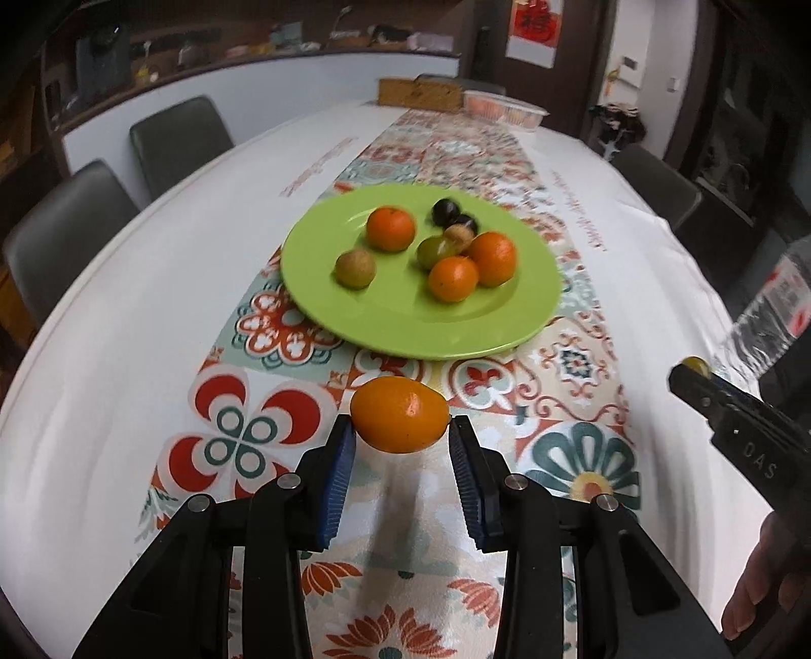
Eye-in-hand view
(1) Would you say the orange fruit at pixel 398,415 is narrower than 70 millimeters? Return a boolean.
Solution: True
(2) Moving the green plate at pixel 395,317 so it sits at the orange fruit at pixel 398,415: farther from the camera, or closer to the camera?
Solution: closer
